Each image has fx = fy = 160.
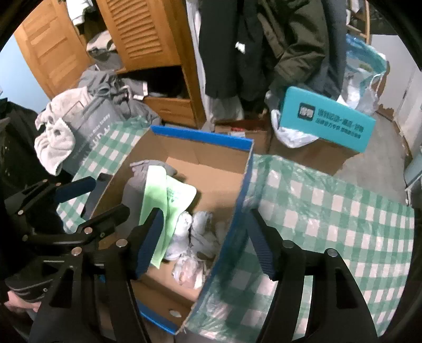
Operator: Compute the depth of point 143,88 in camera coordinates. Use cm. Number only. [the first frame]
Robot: 85.9
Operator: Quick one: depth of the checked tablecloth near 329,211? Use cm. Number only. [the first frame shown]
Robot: 26.7
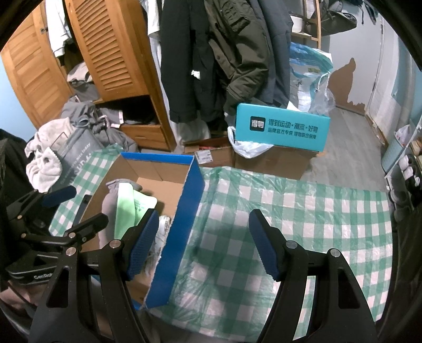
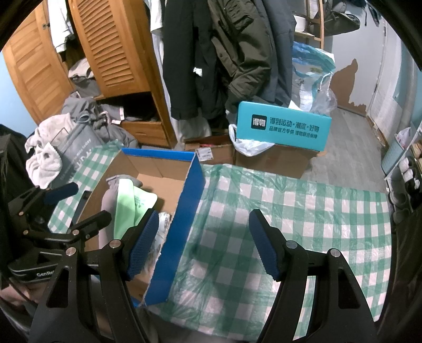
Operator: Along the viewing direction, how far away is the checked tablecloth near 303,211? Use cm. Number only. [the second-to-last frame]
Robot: 33.4
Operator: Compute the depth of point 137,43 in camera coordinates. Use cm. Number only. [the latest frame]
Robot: 50.0
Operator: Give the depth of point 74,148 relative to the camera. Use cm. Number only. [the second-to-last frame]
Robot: 52.7
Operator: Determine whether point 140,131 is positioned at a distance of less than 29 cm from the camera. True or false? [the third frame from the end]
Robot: False
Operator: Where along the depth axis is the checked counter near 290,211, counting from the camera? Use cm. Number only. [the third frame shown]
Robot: 34.1
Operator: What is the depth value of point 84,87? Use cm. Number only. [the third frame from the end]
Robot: 55.8
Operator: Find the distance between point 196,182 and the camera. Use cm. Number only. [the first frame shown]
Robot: 36.2
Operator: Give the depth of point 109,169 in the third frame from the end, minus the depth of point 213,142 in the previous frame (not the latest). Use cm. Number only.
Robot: -41.3
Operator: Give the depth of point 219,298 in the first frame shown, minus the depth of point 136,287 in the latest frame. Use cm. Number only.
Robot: -4.2
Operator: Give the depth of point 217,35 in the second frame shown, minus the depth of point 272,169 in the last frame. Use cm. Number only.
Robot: -23.0
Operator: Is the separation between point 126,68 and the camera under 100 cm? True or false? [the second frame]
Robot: True
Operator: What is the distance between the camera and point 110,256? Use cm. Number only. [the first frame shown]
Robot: 6.1
